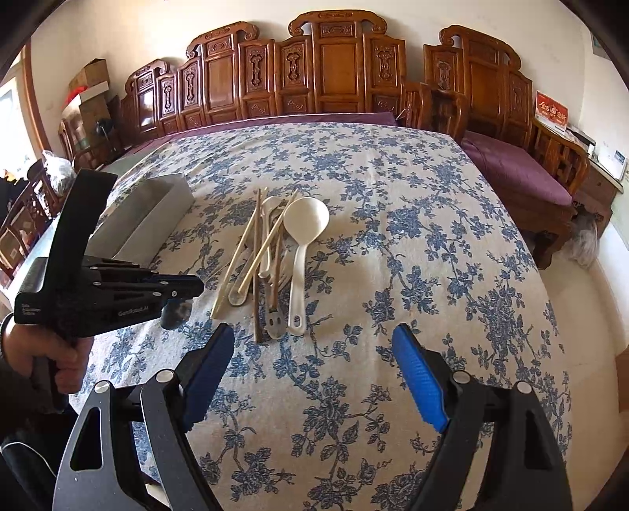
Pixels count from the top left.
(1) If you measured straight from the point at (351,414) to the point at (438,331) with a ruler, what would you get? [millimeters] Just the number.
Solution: 108
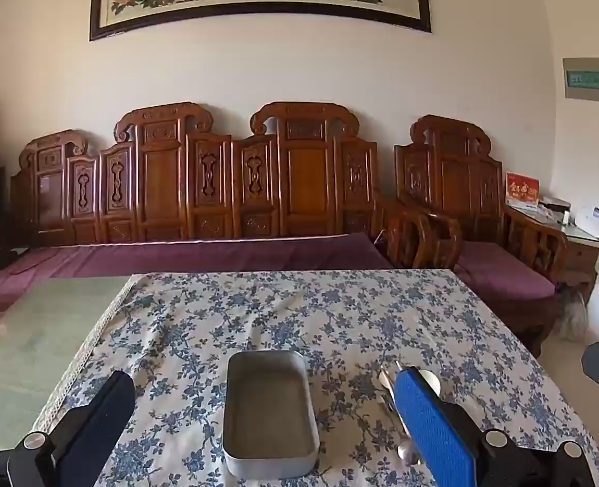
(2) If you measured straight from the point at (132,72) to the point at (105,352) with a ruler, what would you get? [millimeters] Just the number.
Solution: 1455
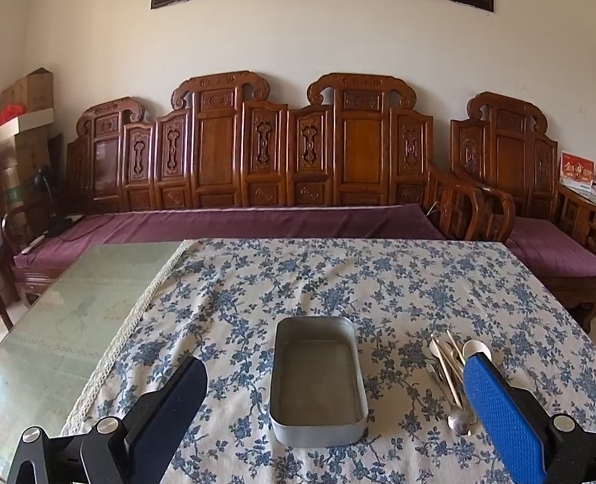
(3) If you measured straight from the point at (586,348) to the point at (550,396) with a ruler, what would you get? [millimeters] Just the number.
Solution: 197
